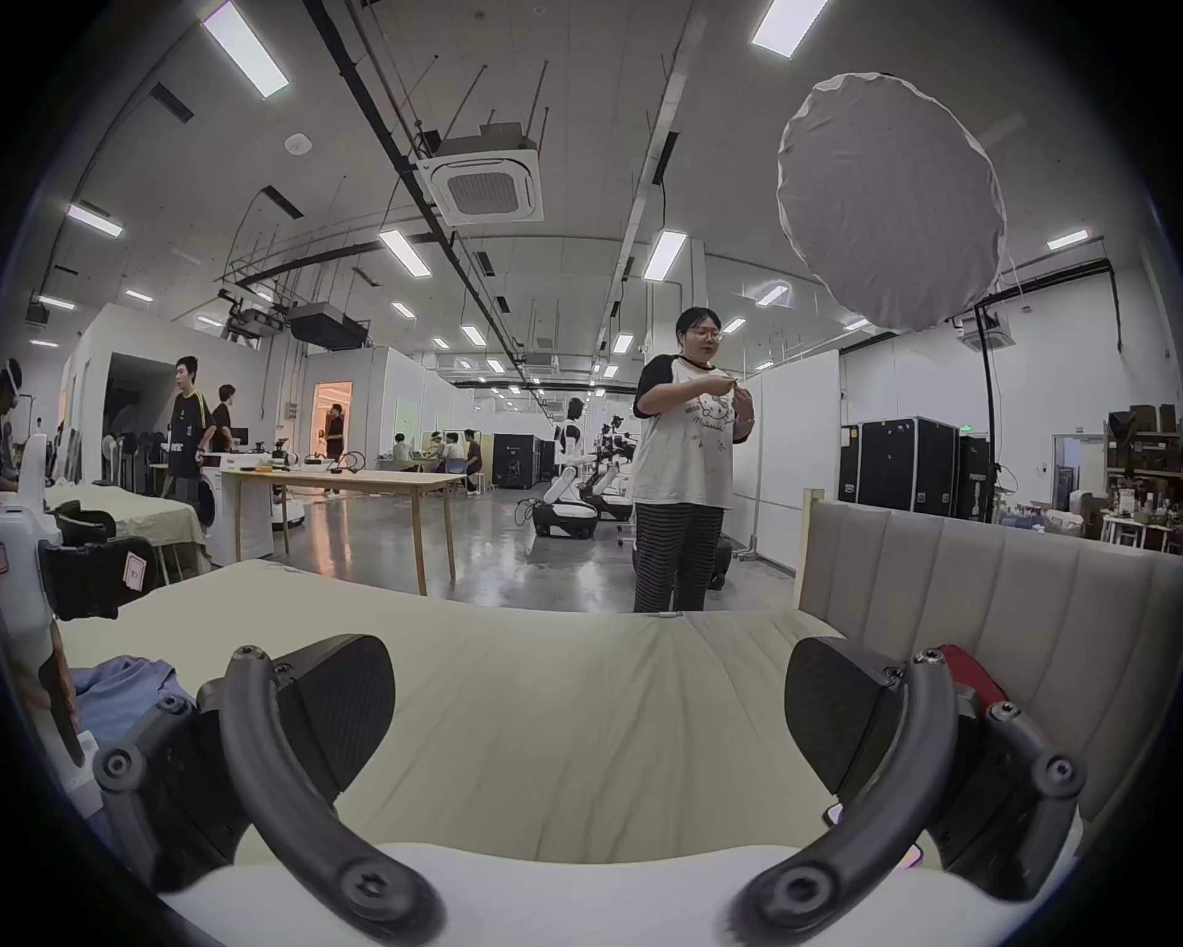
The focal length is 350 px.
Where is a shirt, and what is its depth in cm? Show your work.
Pixel: (684, 455)
Edges: (642, 429), (732, 433)
Span in the image = sqrt((732 - 642)^2 + (433 - 429)^2) = 90 px
Real span ≈ 36.9 cm
Depth = focal length * real span / span in the image = 350 * 36.9 / 90 = 143.5 cm
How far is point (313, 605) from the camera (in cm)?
73.5
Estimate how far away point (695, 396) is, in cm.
123.8
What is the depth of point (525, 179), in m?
2.243
